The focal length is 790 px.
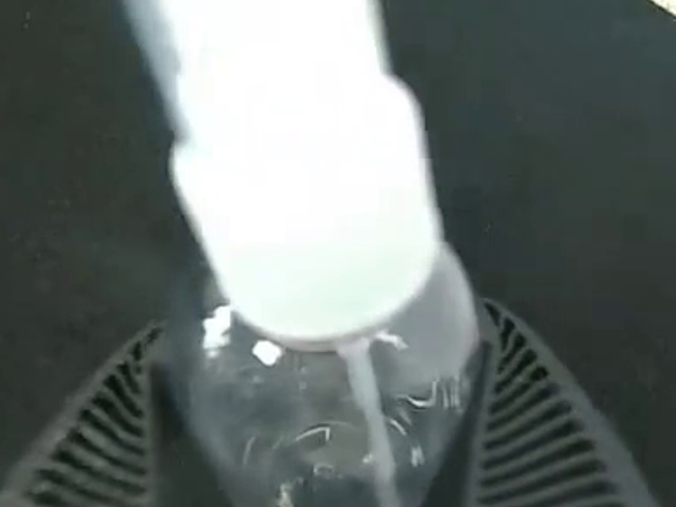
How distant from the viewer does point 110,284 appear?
7.18 inches

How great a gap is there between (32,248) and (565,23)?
0.166 metres

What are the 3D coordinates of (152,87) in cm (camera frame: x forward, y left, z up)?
(20.6, 4.8, 4.3)

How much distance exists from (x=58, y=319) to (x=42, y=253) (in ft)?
0.055

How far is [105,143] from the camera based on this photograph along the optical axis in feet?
0.647

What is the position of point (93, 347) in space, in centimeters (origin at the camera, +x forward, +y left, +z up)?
(17.5, 5.3, -2.0)

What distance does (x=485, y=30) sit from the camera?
0.234m

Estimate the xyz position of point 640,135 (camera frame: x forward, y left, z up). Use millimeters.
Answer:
(228, -88, 35)

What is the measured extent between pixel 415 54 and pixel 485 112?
0.026m

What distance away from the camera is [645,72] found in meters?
0.238

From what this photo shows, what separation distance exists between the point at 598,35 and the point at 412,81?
2.53 inches

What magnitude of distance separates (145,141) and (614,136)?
5.15 inches

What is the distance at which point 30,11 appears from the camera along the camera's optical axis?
0.209 m

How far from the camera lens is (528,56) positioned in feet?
0.763

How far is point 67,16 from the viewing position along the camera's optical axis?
211mm

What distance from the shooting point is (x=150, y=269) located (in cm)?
18.5

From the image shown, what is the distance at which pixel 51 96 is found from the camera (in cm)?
20.0
